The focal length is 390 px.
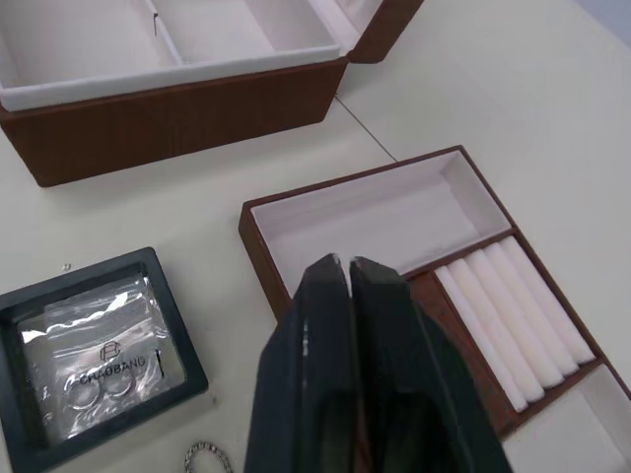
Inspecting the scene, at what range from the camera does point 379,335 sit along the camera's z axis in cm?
6.5

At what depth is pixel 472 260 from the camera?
0.22m

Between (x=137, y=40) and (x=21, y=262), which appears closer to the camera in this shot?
(x=21, y=262)

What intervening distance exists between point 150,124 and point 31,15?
0.406ft

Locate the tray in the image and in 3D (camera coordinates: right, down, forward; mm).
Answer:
[394,211], at (51, -15, 248)

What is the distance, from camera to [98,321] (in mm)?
168

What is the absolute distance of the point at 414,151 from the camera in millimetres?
283

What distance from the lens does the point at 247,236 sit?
198 millimetres

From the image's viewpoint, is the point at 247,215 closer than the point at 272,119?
Yes

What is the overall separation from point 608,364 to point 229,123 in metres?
0.25

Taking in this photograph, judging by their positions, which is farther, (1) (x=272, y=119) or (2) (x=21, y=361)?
(1) (x=272, y=119)

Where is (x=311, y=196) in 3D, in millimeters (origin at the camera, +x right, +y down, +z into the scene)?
(-3, -20, 208)

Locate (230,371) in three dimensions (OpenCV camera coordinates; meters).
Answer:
(-0.040, 0.065, 0.182)

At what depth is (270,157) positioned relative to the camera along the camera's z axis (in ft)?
0.77

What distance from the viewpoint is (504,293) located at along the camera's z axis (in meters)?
0.21

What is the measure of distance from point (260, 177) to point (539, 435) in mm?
219

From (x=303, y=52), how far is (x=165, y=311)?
0.474ft

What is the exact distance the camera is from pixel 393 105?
0.30m
